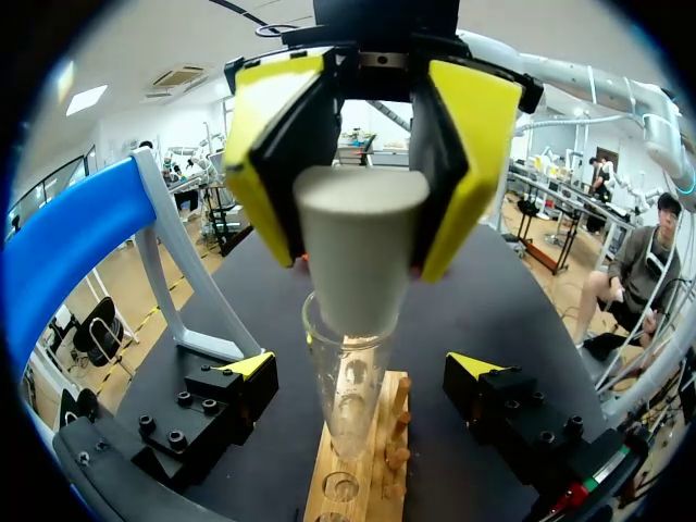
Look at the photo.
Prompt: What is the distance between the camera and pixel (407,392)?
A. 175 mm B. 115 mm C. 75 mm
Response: A.

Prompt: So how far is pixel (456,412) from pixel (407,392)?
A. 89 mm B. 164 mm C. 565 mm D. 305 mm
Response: A.

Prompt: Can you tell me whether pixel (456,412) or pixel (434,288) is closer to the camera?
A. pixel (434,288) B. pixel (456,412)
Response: B.

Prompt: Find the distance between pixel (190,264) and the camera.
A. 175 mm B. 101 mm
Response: A.

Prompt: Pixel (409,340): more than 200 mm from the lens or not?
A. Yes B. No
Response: A.

